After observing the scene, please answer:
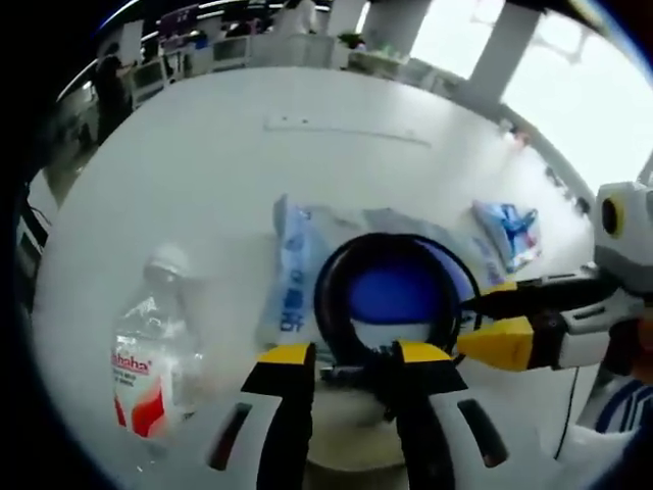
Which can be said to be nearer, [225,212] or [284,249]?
[284,249]

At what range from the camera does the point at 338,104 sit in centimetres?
37.1

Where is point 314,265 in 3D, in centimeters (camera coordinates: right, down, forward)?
(-2.3, 1.0, 15.1)

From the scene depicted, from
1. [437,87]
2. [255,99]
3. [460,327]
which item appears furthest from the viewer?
[437,87]

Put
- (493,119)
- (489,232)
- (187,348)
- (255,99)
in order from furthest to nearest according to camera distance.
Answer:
(493,119), (255,99), (489,232), (187,348)

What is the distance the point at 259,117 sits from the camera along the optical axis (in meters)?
0.284

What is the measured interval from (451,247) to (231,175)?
23.9cm

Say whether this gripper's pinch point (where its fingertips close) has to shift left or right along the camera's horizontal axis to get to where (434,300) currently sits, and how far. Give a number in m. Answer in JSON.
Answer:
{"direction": "right", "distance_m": 0.070}

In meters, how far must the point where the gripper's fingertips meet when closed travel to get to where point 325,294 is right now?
0.027

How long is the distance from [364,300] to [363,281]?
0.046 ft

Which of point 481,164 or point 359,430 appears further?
point 481,164

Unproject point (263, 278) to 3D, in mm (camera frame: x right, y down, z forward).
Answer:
(-61, 20, 151)

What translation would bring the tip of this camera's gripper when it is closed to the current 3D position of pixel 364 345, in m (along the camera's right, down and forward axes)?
(0.013, 0.008, 0.002)

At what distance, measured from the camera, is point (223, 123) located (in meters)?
0.263

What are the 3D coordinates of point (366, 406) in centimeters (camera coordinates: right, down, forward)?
(1.3, 10.2, 11.5)

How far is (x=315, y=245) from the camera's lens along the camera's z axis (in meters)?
0.158

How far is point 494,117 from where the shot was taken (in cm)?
176.3

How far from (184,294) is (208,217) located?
0.074m

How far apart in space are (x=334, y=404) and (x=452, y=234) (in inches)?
7.15

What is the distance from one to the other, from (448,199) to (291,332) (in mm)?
245

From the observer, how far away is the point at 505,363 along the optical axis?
0.251 ft

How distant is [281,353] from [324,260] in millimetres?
78

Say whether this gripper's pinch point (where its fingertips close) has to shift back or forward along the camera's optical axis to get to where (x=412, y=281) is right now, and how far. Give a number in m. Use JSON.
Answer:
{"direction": "forward", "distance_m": 0.037}

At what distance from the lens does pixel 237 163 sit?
0.213 metres

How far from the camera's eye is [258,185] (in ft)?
0.656

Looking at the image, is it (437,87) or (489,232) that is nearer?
(489,232)

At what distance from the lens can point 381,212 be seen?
190mm
